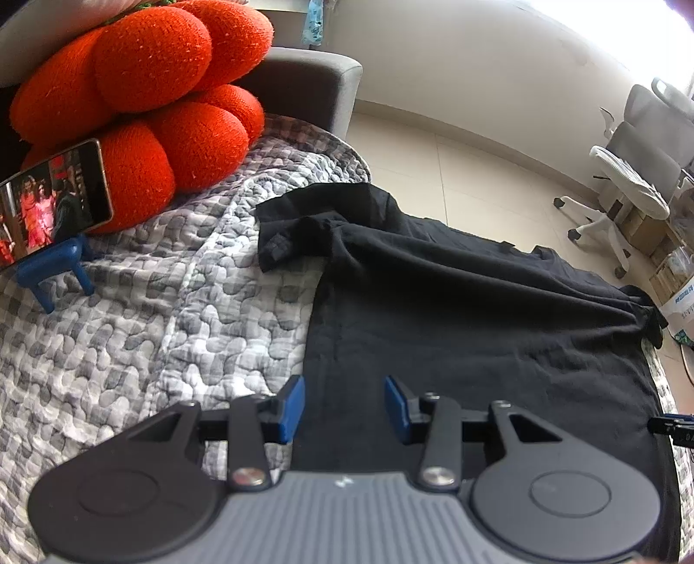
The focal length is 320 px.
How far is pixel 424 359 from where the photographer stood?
0.824 feet

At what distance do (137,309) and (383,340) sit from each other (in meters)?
0.22

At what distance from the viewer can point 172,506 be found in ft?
0.16

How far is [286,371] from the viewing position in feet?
0.74

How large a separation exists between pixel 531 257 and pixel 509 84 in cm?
188.3

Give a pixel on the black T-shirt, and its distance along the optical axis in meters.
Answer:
[469, 330], 0.276 meters

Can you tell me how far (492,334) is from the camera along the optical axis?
0.28 metres

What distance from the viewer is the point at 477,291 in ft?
0.94

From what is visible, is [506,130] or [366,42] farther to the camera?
[506,130]

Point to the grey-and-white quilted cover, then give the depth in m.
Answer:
(165, 330), 0.232 m

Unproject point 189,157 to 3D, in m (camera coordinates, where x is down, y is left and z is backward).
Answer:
(-0.166, 0.171, -0.307)

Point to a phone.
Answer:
(52, 200)

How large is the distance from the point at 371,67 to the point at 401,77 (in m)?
0.20

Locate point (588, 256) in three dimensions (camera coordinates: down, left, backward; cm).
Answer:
(-25.3, -126.3, -129.9)

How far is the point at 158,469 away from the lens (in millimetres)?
60

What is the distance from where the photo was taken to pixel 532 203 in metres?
1.50

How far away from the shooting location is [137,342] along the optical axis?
0.23 metres

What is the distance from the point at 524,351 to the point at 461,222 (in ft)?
3.49

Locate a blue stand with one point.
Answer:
(52, 269)

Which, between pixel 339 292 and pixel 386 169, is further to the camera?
pixel 386 169

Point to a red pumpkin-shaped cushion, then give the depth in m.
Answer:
[143, 100], 0.238 m

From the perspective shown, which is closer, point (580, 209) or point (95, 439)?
point (95, 439)
